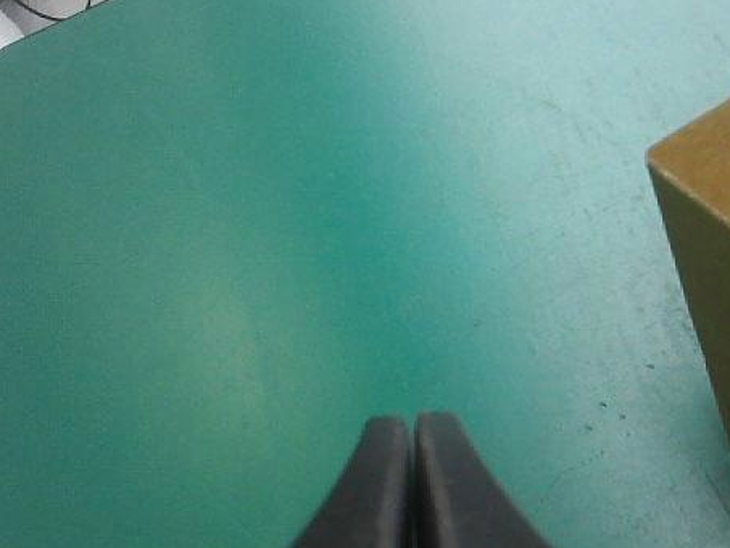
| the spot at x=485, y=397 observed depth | 0.412 metres |
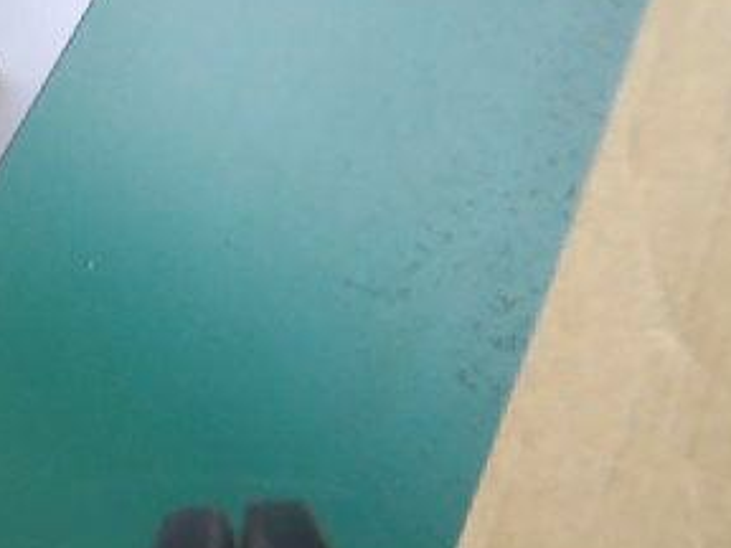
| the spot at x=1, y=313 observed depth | 0.648 metres |
